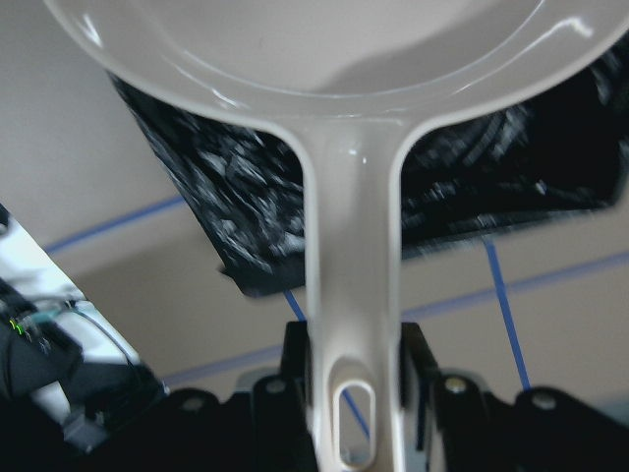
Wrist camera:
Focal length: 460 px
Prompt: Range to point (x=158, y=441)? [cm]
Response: 9.0 cm.

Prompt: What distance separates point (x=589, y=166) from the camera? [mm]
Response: 377 mm.

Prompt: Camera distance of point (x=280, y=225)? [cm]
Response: 41.7 cm.

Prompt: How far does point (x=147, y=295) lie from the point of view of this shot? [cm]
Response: 55.1 cm.

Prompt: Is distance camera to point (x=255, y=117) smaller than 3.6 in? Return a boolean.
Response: False

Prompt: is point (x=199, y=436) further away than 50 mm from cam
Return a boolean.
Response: True

